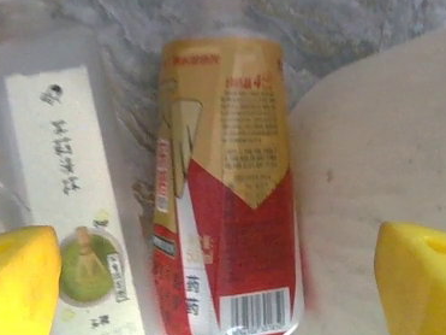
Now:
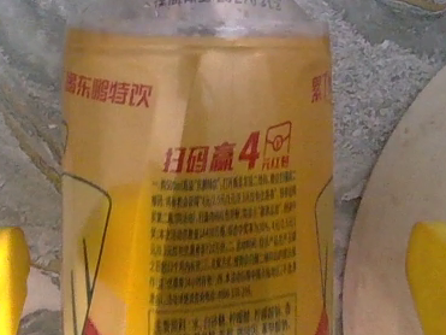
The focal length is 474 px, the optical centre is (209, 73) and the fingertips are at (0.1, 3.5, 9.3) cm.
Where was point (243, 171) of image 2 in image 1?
[255, 89]
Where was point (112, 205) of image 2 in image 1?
[202, 105]
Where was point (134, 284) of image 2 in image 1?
[214, 136]
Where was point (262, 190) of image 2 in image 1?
[262, 98]
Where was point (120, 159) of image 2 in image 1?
[205, 86]
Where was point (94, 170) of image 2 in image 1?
[192, 93]
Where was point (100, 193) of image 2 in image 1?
[196, 102]
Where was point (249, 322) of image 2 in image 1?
[261, 154]
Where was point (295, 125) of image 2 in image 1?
[273, 74]
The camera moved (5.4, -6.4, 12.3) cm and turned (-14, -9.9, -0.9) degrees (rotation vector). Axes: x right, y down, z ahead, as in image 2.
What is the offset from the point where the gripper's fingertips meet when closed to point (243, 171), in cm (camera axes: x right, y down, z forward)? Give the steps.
In image 1: (255, 89)
Lens distortion: small
With the camera's turn undone = (255, 89) rotated by (14, 9.9, 0.9) degrees = (343, -29)
Disparity in y = -29 − 171 = -200 px
Pixels from centre = -29 − 73 = -102 px
Depth = (focal length × move down − pixels from centre × move ahead) ÷ disparity = (474 × (-6.4) − (-102) × 12.3) ÷ (-200) = (-3033.6 − (-1254.6)) ÷ (-200) = -1779 ÷ (-200) = 8.9 cm
Right of the camera = (x − centre x) × depth ÷ focal length = (243 − 209) × 8.9 ÷ 474 = 0.6 cm
Down from the camera = (y − centre y) × depth ÷ focal length = (171 − 73) × 8.9 ÷ 474 = 1.8 cm
Offset = (right, down, depth) − fingertips = (0.6, 1.8, 8.9) − (0.1, 3.5, 9.3) = (0.5, -1.7, -0.4) cm
Would closing now pinch that exact spot? maybe
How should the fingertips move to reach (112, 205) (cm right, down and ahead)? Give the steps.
In image 1: (202, 105)
Lens distortion: small
With the camera's turn undone = (202, 105) rotated by (14, 9.9, 0.9) degrees = (286, -12)
Disparity in y = -12 − 205 = -217 px
Pixels from centre = -12 − 73 = -85 px
Depth = (focal length × move down − pixels from centre × move ahead) ÷ disparity = (474 × (-6.4) − (-85) × 12.3) ÷ (-217) = (-3033.6 − (-1045.5)) ÷ (-217) = -1988.1 ÷ (-217) = 9.2 cm
Right of the camera = (x − centre x) × depth ÷ focal length = (112 − 209) × 9.2 ÷ 474 = -1.9 cm
Down from the camera = (y − centre y) × depth ÷ focal length = (205 − 73) × 9.2 ÷ 474 = 2.6 cm
Offset = (right, down, depth) − fingertips = (-1.9, 2.6, 9.2) − (0.1, 3.5, 9.3) = (-2.0, -0.9, -0.1) cm
Would closing now pinch that exact spot? yes
